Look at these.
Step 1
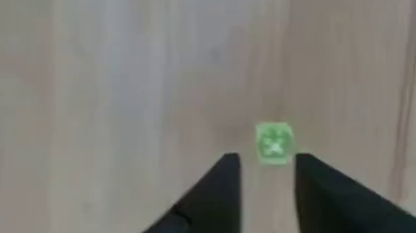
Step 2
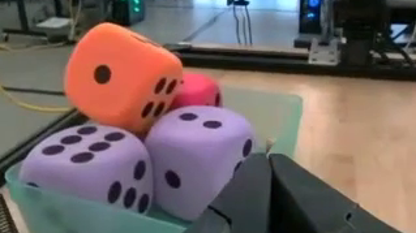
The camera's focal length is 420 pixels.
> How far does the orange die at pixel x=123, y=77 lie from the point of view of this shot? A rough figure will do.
~0.36m
